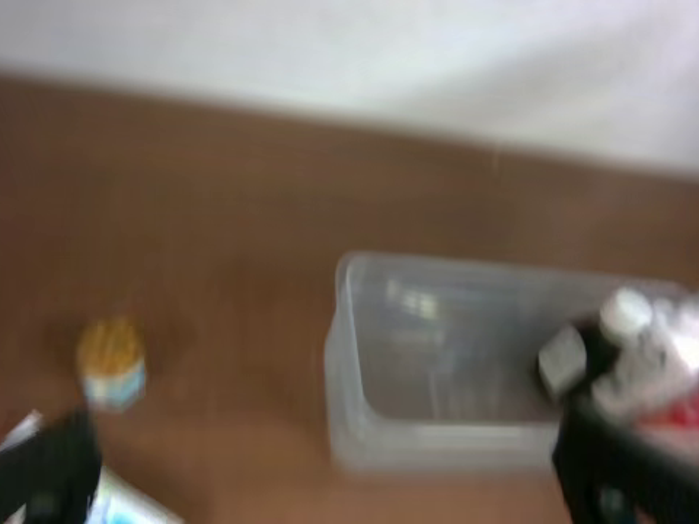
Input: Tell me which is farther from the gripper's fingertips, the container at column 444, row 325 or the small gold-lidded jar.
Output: the container
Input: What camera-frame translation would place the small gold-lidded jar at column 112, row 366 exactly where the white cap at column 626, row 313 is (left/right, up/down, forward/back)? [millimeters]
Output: 359 millimeters right / 29 millimeters up / 45 millimeters forward
